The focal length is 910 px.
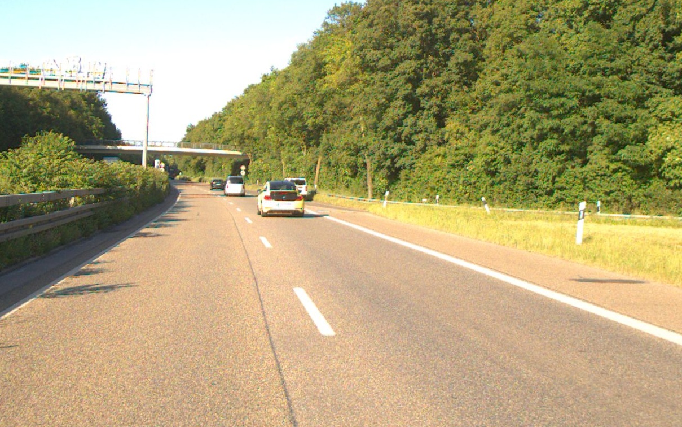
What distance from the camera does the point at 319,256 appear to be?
745 inches

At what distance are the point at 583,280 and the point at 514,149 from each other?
3653 centimetres

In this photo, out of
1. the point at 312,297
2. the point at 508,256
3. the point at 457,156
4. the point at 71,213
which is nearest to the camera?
the point at 312,297

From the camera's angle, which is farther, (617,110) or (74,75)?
(74,75)

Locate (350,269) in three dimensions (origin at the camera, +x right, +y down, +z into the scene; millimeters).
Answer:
(166, 938, 16157)

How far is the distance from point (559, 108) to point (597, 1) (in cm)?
555

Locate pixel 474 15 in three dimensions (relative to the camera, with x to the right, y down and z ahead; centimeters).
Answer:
(879, -1239, 6024)

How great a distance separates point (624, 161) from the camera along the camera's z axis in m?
44.7

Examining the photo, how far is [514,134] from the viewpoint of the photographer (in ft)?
165

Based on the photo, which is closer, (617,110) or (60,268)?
(60,268)

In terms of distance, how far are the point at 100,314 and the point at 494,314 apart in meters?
4.57

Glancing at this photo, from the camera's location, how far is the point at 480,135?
56.9m

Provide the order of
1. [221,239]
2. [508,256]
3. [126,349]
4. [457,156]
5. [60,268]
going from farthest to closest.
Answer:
[457,156] > [221,239] > [508,256] > [60,268] > [126,349]

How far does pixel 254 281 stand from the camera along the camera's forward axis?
46.1 ft

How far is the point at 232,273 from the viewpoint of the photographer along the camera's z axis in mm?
15011

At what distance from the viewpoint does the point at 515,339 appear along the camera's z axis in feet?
30.4

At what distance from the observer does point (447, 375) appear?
742cm

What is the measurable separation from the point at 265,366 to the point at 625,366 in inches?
121

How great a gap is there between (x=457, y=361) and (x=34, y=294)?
244 inches

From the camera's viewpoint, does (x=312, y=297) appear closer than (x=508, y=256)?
Yes

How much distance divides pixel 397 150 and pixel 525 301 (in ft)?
161

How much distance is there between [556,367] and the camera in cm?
783

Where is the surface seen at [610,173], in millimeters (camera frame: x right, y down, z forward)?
(12830, -1855, 44366)
